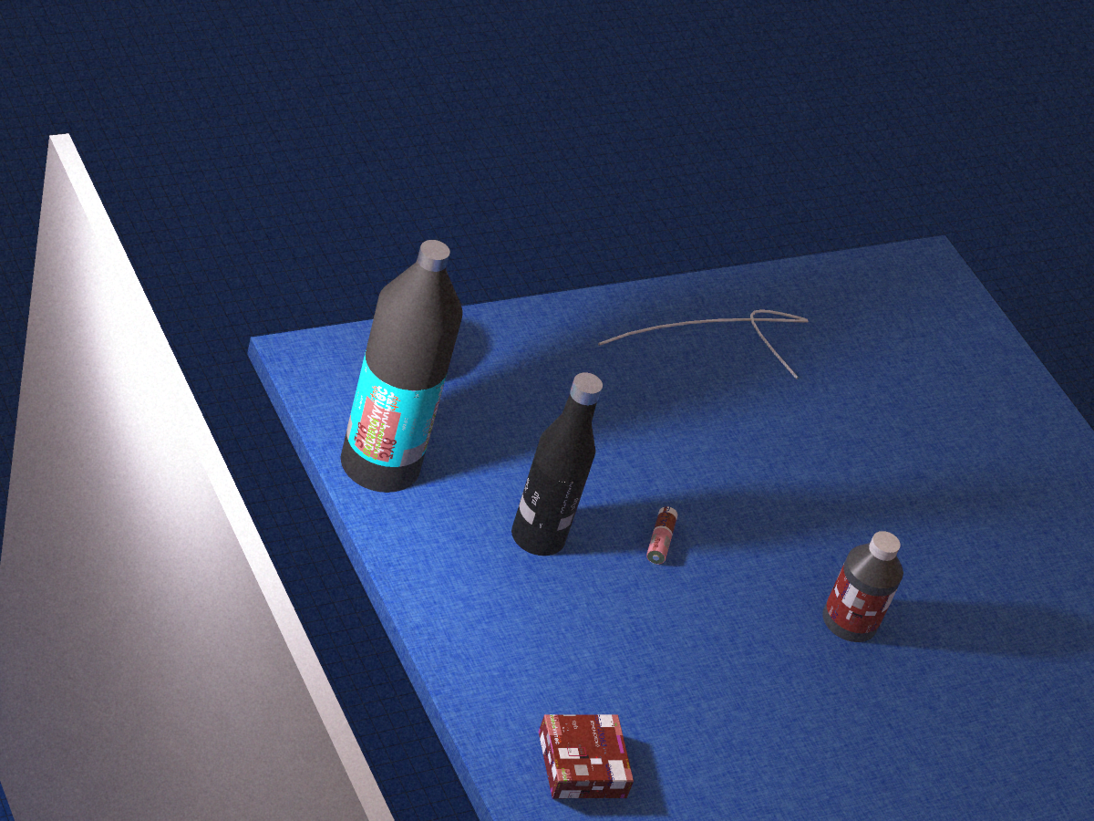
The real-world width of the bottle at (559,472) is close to 0.06 meters.
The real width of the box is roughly 0.08 meters.
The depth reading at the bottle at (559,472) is 2.67 meters.
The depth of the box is 2.54 meters.
